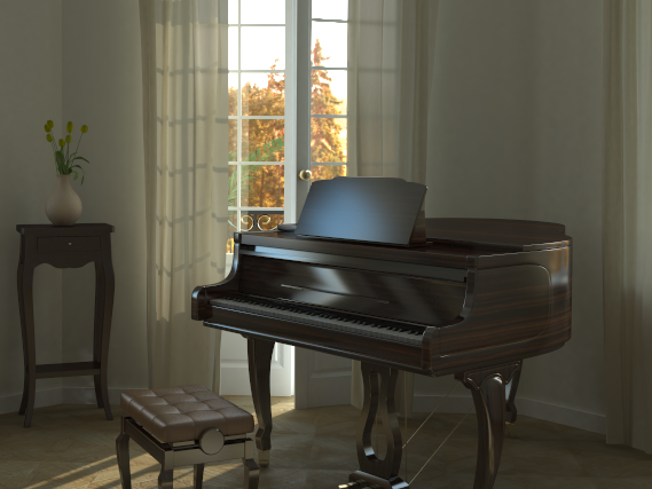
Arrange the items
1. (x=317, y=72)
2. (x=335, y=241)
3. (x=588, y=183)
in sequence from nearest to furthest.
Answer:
1. (x=335, y=241)
2. (x=588, y=183)
3. (x=317, y=72)

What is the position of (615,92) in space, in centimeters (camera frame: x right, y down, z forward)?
(152, -80, 536)

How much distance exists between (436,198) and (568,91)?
984 mm

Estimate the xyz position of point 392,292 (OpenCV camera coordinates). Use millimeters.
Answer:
(271, 195, 4182)

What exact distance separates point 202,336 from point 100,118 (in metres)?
1.46

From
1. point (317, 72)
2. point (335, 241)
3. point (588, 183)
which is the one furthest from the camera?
point (317, 72)

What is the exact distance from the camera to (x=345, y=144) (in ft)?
20.4

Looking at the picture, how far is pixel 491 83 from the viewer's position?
19.7 ft

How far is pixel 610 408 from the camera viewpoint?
17.9ft

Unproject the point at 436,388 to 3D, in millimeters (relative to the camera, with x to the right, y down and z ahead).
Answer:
(656, 860, 6168)

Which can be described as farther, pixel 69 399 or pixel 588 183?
pixel 69 399

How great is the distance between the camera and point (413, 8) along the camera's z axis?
19.1ft

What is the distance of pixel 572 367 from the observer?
5.88 m

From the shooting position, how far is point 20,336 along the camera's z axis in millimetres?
6051

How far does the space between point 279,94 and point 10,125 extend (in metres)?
1.65

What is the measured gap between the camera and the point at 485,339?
3.90m

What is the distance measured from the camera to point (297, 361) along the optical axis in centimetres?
617

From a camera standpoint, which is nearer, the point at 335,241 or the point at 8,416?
the point at 335,241

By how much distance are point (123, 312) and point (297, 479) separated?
6.11 feet

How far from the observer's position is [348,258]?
4.42 meters

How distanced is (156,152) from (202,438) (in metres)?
2.64

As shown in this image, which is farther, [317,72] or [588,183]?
[317,72]

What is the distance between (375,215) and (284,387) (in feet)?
7.94
